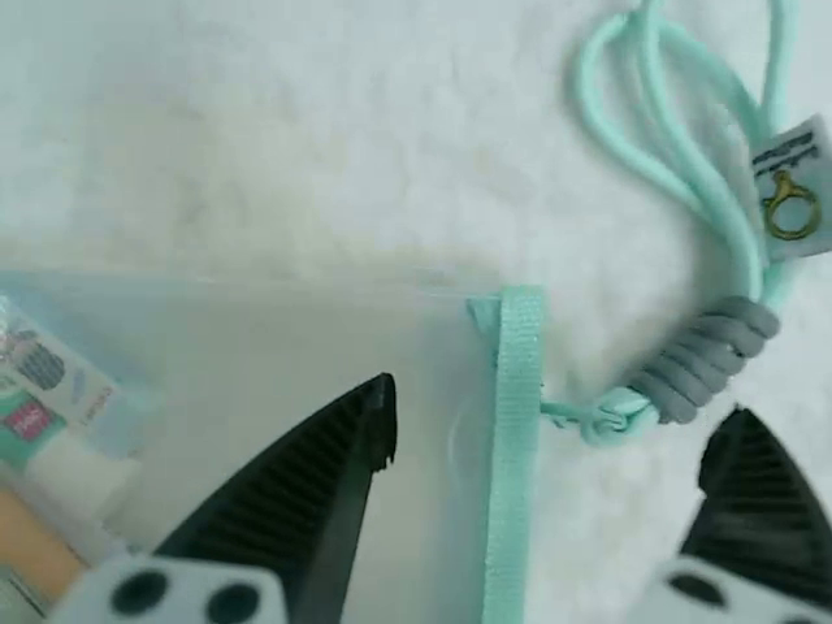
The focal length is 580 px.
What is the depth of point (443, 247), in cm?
16.2
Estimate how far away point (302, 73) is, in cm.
16.7
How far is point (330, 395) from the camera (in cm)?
16.3
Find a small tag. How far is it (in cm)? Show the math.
Position in the image: (793, 163)
Opposite edges: (787, 131), (808, 255)
Apparent size = √((808 - 787)² + (255 - 131)²) = 126 px
True size ≈ 3.0 cm
Distance = focal length · true size / apparent size = 580 · 3.0 / 126 = 13.8 cm
